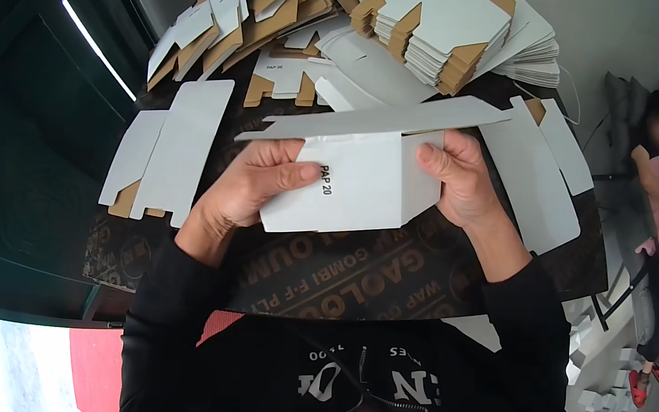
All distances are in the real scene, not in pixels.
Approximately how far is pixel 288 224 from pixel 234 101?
258mm

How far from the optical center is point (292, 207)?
26.0 centimetres

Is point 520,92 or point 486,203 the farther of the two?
point 520,92

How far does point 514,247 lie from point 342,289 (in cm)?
20.6

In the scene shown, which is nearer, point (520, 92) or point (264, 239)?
point (264, 239)

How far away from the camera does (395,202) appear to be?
25.1 centimetres

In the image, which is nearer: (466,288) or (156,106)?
(466,288)

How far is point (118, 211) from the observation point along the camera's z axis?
1.115 ft

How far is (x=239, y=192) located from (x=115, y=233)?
0.932 feet

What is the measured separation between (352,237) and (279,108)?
0.22 metres

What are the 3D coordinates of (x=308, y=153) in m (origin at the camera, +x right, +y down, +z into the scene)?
(-0.018, -0.045, 0.235)

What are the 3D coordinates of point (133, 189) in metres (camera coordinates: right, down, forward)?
(-0.299, -0.025, 0.353)

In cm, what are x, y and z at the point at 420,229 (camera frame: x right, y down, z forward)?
(11.7, 3.0, 34.8)

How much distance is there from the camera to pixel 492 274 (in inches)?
10.99

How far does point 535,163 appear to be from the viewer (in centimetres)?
34.9

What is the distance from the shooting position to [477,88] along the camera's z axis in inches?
18.20

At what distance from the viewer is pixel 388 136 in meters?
0.23

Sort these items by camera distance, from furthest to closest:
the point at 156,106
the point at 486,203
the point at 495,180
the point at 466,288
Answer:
the point at 156,106 → the point at 495,180 → the point at 466,288 → the point at 486,203

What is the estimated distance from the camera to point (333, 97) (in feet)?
1.23

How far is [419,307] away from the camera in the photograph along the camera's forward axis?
0.31m

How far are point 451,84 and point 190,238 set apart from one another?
1.201 ft

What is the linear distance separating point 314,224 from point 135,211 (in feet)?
0.91

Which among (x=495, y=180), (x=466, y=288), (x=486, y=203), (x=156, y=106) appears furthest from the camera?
(x=156, y=106)
